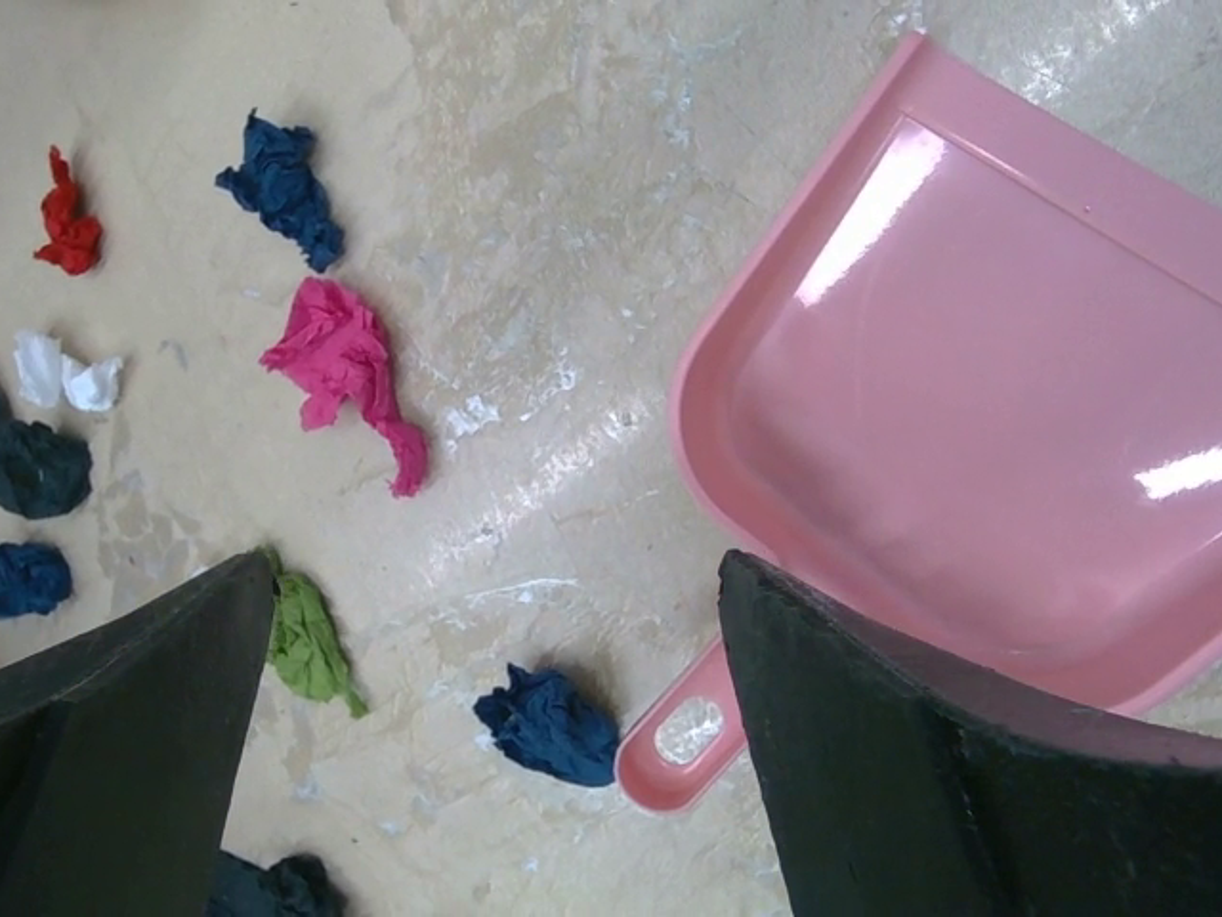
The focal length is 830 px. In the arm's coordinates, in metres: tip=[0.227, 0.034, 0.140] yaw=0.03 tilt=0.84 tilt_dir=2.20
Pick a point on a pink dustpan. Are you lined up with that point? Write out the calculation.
Pink dustpan: pixel (986, 381)
Going straight down, the gripper lands at: (715, 499)
Error right in the picture ~ 0.070 m
Error up in the picture ~ 0.039 m
Picture right, in the arm's axes = (cos(yaw), sin(yaw)) = (cos(0.03), sin(0.03)) = (1.000, 0.030)
Picture up, in the arm's axes = (-sin(yaw), cos(yaw)) = (-0.030, 1.000)
Move = error right * picture right + error up * picture up = 0.070 * (1.000, 0.030) + 0.039 * (-0.030, 1.000) = (0.069, 0.041) m
Goal = tip + move = (0.227, 0.034) + (0.069, 0.041) = (0.296, 0.075) m
Length of the move = sqrt(0.069**2 + 0.041**2) = 0.080 m
Lined up (within 0.02 m)? 0.080 >= 0.02, so no
